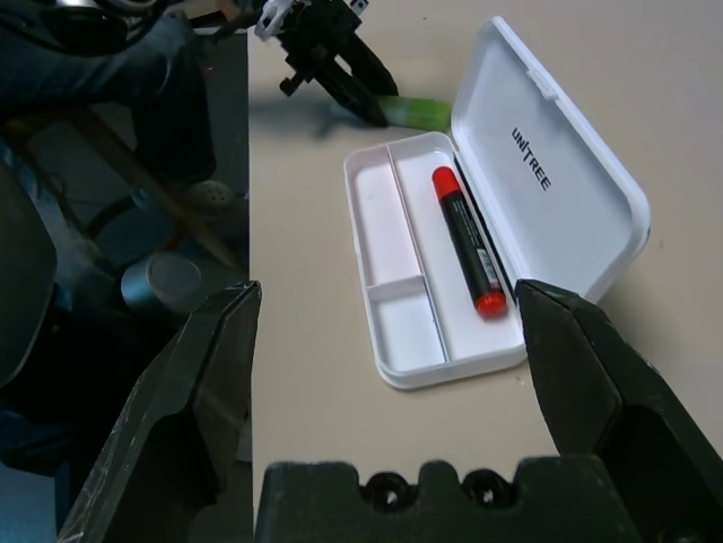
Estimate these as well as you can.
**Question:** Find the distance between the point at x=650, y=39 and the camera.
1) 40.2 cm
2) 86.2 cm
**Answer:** 1)

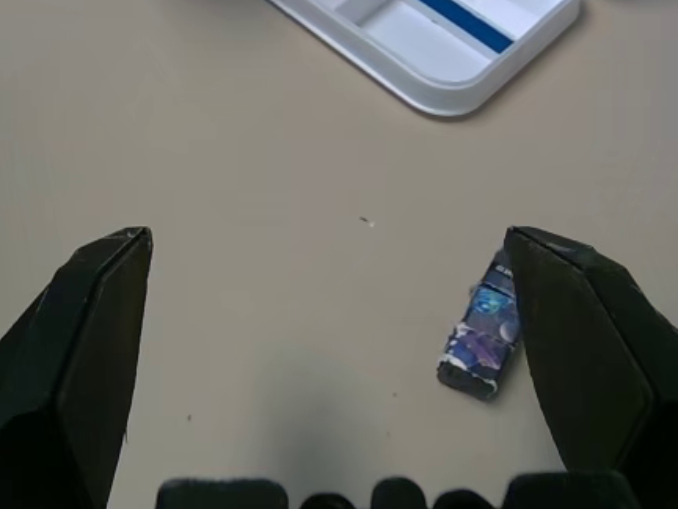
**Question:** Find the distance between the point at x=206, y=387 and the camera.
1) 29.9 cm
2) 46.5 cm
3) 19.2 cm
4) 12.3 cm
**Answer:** 3)

